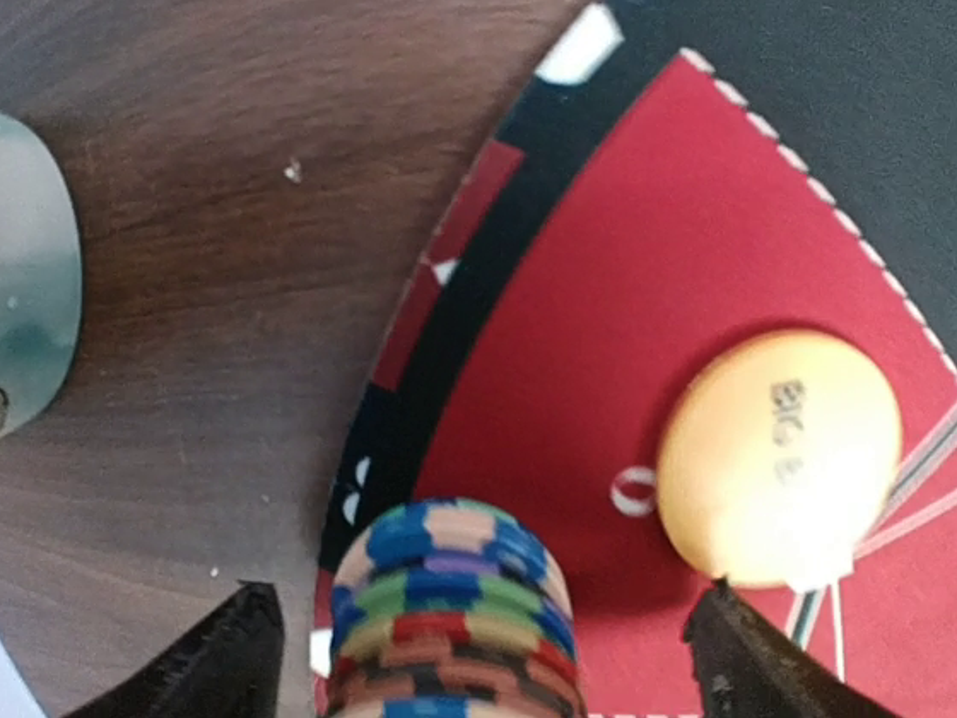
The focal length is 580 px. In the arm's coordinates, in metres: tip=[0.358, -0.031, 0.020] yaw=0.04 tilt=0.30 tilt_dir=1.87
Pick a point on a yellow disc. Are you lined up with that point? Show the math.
Yellow disc: pixel (781, 443)
Spot straight below the gripper: (490, 594)
Offset right in the image ≈ 0.050 m
Offset up in the image ≈ 0.032 m
Image right, in the arm's axes = (cos(yaw), sin(yaw)) = (cos(0.04), sin(0.04)) = (0.999, 0.040)
Image up, in the arm's axes = (-sin(yaw), cos(yaw)) = (-0.040, 0.999)
Move = offset right × image right + offset up × image up = 0.050 × (0.999, 0.040) + 0.032 × (-0.040, 0.999) = (0.049, 0.034) m
Goal = tip + move = (0.358, -0.031) + (0.049, 0.034) = (0.407, 0.003) m
Length of the move = √(0.049² + 0.034²) = 0.060 m
Lined up (within 0.02 m)? 0.060 ≥ 0.02, so no
